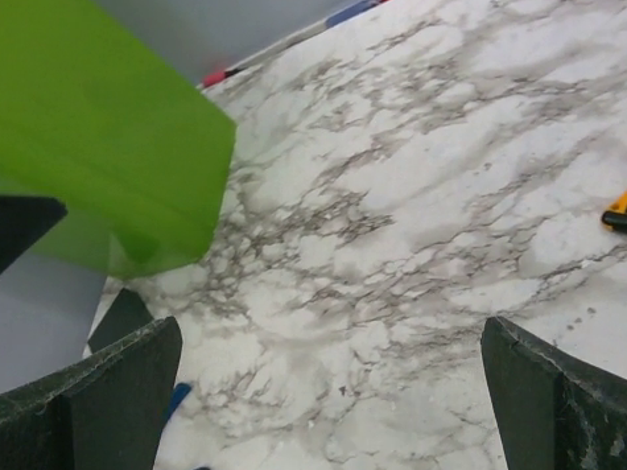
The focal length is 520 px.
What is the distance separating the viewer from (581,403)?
82mm

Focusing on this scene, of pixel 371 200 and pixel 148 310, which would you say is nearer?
pixel 371 200

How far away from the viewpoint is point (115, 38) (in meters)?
0.644

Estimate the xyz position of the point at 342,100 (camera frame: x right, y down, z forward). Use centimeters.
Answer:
(3.7, -16.5, 64.7)

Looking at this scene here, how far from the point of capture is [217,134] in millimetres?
748

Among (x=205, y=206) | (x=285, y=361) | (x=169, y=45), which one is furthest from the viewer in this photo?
(x=169, y=45)

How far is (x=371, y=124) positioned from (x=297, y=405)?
319 mm

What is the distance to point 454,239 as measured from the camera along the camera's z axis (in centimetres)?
45.8

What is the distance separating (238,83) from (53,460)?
80.5cm

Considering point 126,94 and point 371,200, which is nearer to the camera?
point 371,200

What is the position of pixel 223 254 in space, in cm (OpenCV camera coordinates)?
(-11.5, 2.5, 67.7)

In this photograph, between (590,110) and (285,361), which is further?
(285,361)

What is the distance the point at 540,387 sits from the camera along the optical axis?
99 millimetres

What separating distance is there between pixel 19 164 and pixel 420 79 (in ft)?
1.382

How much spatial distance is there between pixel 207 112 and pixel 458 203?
0.416 m

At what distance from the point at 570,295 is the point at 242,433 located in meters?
0.348

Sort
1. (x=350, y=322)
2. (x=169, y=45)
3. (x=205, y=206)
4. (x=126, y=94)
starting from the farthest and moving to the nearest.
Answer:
(x=169, y=45), (x=205, y=206), (x=126, y=94), (x=350, y=322)

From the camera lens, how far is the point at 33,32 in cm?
55.8

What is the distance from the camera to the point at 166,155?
0.665 meters

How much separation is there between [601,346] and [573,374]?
296 millimetres

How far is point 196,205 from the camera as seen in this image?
0.689 metres

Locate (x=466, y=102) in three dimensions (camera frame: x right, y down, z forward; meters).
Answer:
(0.154, -0.133, 0.517)

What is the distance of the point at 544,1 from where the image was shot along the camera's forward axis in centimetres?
50.4
